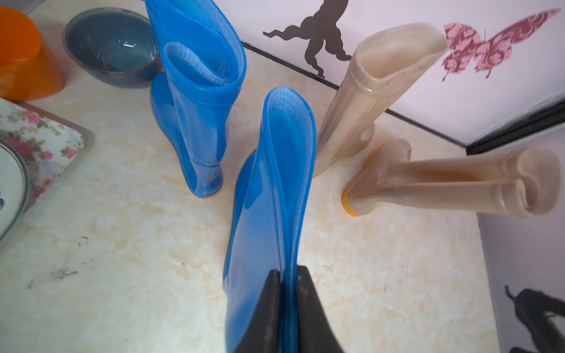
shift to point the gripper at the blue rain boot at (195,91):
Left 2 inches, then up 3 inches.
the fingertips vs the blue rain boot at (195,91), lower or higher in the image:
Lower.
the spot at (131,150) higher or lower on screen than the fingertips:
Higher.
